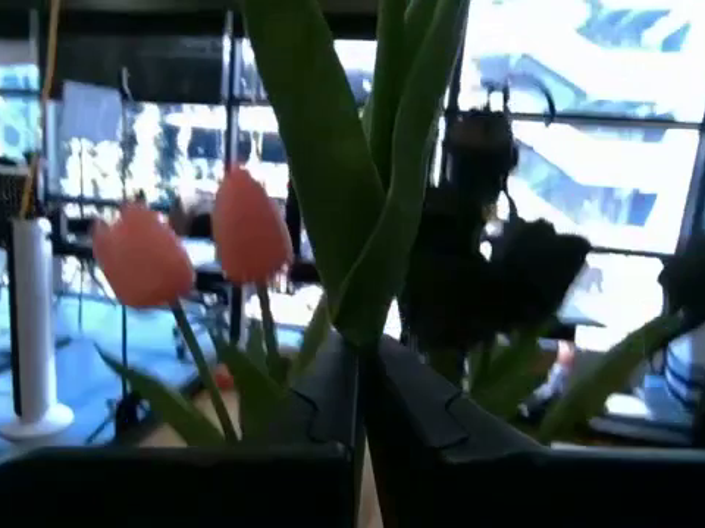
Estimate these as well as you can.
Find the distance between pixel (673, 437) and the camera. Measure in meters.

approximately 0.731m

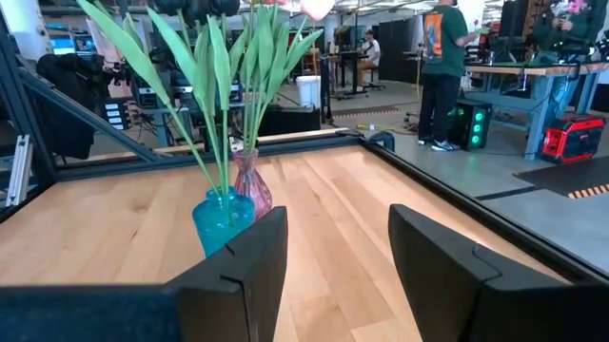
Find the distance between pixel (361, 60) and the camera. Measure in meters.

approximately 5.132m

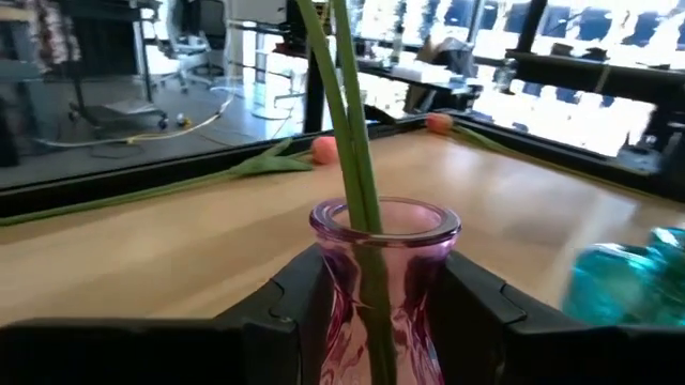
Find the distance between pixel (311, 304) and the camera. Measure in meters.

approximately 0.070m

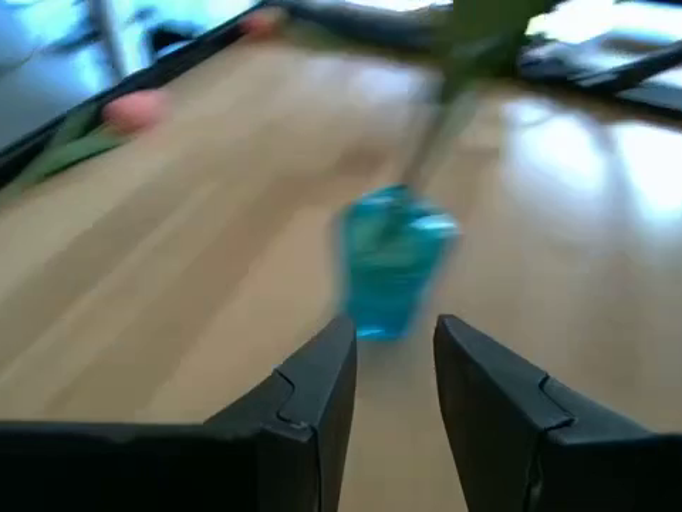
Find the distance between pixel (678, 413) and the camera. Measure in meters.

approximately 0.309m

